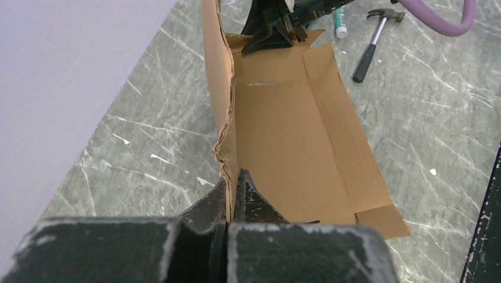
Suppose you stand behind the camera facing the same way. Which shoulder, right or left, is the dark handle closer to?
Right.
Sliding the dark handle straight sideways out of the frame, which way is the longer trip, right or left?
Left.
